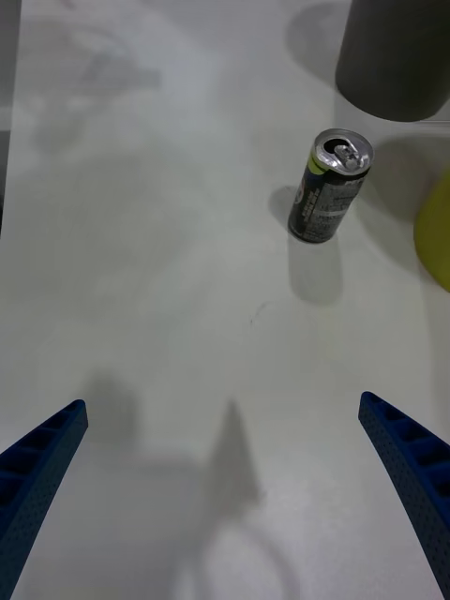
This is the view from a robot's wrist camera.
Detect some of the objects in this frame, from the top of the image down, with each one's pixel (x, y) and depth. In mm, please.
dark gray cylindrical container: [394, 64]; 418 mm
black beverage can: [339, 160]; 299 mm

